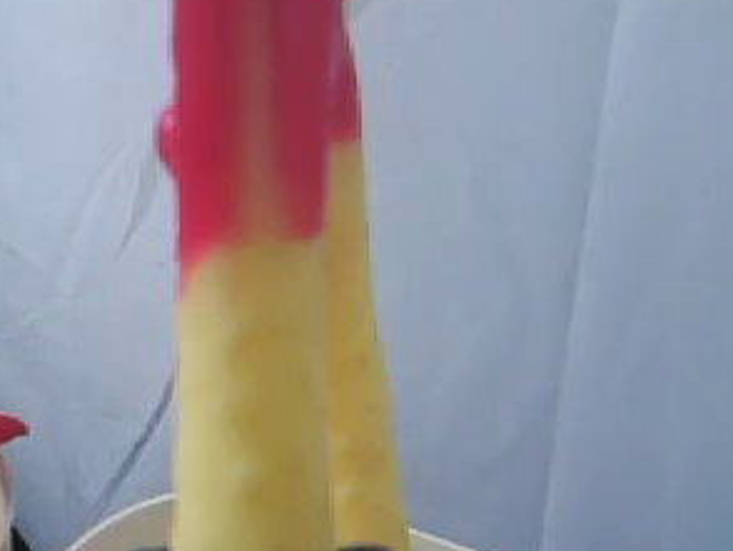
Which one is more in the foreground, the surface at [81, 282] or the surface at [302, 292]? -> surface at [302, 292]
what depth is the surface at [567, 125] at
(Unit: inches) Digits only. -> 16.5
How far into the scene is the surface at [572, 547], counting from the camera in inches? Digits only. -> 19.7
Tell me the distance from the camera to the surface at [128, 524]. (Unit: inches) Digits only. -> 13.9
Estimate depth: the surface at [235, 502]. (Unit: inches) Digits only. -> 3.7
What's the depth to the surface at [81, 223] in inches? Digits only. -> 21.7
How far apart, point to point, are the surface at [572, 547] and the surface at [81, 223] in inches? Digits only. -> 10.1
